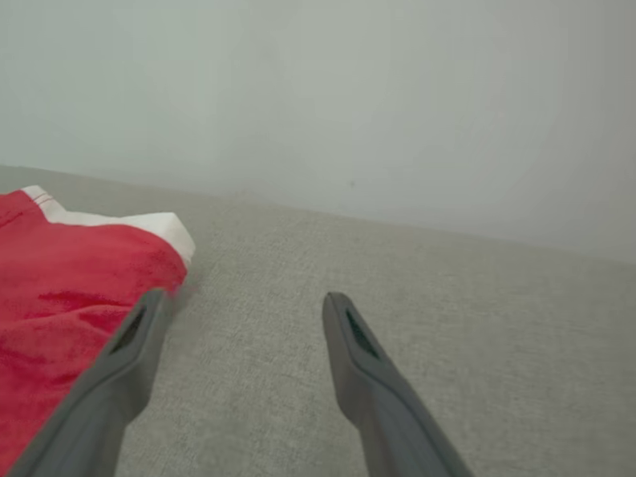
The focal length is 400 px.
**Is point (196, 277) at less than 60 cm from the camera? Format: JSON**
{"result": true}

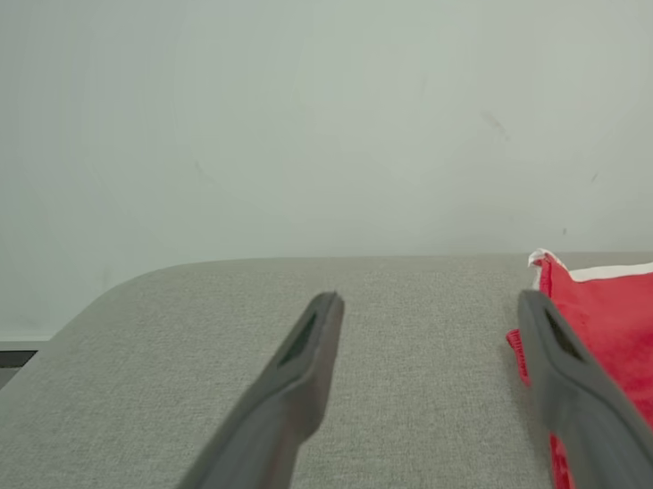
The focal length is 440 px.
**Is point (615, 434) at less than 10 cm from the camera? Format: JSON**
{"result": true}

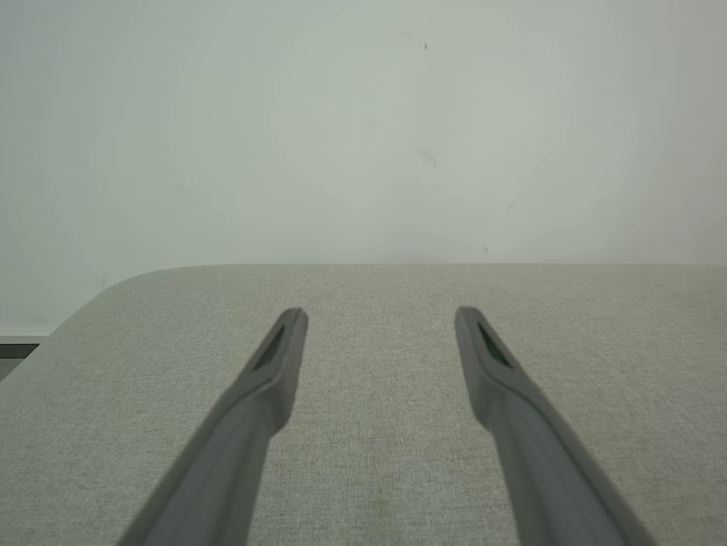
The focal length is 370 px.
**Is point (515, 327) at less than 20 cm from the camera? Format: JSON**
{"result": false}

